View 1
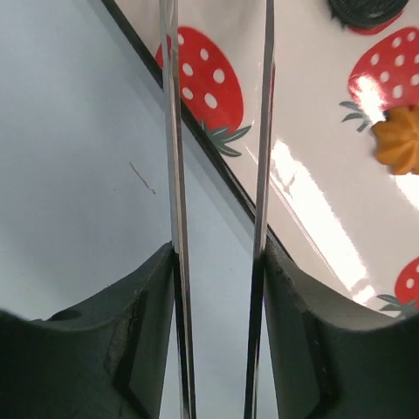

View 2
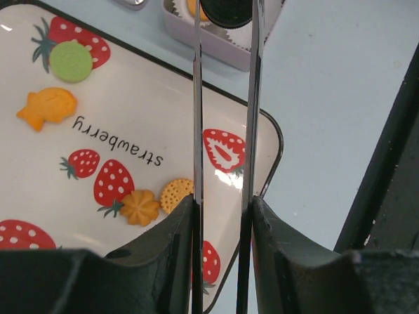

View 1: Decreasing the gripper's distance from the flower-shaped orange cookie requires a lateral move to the right.
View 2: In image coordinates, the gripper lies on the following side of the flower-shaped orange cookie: right.
